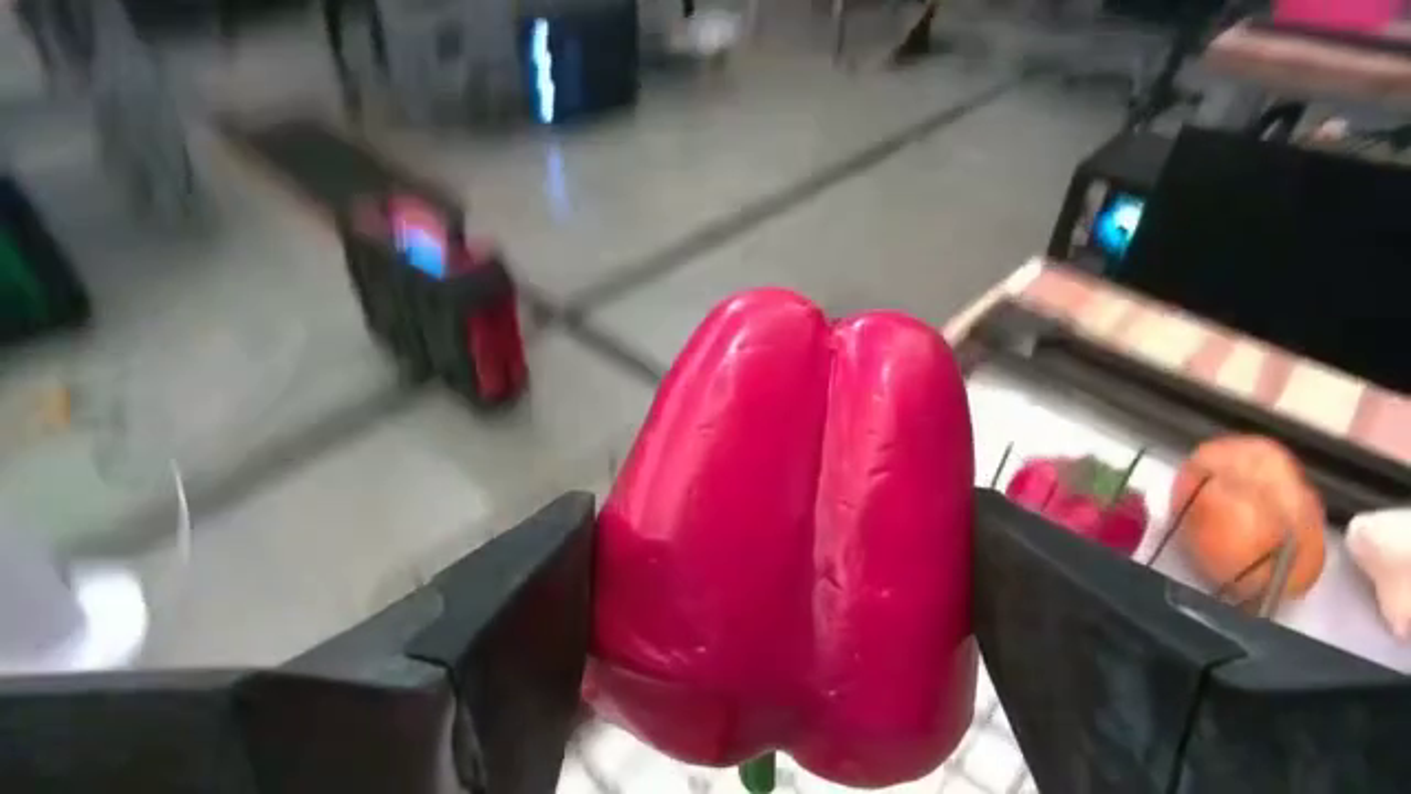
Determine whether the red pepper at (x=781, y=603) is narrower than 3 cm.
no
